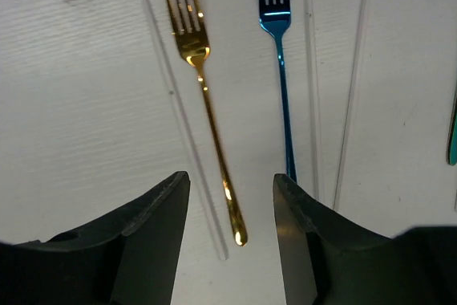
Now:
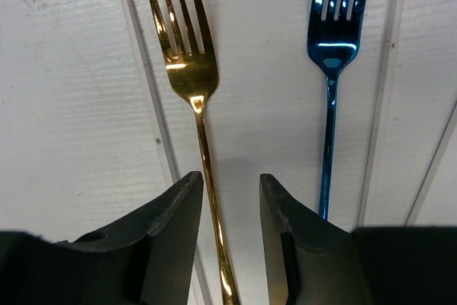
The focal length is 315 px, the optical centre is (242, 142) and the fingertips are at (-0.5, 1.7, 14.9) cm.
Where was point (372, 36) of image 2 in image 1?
[297, 12]
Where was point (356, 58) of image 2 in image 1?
[290, 25]
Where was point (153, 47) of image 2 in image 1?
[165, 32]
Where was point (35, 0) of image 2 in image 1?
[85, 7]
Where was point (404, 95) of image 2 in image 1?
[324, 47]
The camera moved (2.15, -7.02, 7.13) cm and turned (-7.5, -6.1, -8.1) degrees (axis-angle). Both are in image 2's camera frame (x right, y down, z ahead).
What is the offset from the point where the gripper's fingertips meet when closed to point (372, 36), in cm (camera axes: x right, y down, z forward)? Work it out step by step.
Same point in image 1: (297, 12)
Lens distortion: small
With the camera's turn undone = (297, 12) rotated by (7.5, 6.1, 8.1) degrees = (360, -31)
Parallax in y = -31 - 36 = -67 px
Pixels from centre = -31 - 142 = -173 px
Depth = (focal length * move down - pixels from centre * move ahead) / parallax = (315 * (-7.02) - (-173) * 7.13) / (-67) = (-2211.3 - (-1233.49)) / (-67) = -977.81 / (-67) = 14.6 cm
Right of the camera = (x - centre x) * depth / focal length = (372 - 242) * 14.6 / 315 = 6.0 cm
Down from the camera = (y - centre y) * depth / focal length = (36 - 142) * 14.6 / 315 = -4.9 cm
From the fingertips = (right, down, depth) - fingertips = (6.0, -4.9, 14.6) - (-0.5, 1.7, 14.9) = (6.5, -6.6, -0.3) cm
Is that point where the fingertips would close? no
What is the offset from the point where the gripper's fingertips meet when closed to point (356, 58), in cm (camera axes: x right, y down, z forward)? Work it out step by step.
Same point in image 1: (290, 25)
Lens distortion: small
With the camera's turn undone = (290, 25) rotated by (7.5, 6.1, 8.1) degrees = (350, -17)
Parallax in y = -17 - 58 = -75 px
Pixels from centre = -17 - 142 = -159 px
Depth = (focal length * move down - pixels from centre * move ahead) / parallax = (315 * (-7.02) - (-159) * 7.13) / (-75) = (-2211.3 - (-1133.67)) / (-75) = -1077.63 / (-75) = 14.4 cm
Right of the camera = (x - centre x) * depth / focal length = (356 - 242) * 14.4 / 315 = 5.2 cm
Down from the camera = (y - centre y) * depth / focal length = (58 - 142) * 14.4 / 315 = -3.8 cm
From the fingertips = (right, down, depth) - fingertips = (5.2, -3.8, 14.4) - (-0.5, 1.7, 14.9) = (5.7, -5.5, -0.5) cm
Is that point where the fingertips would close? no
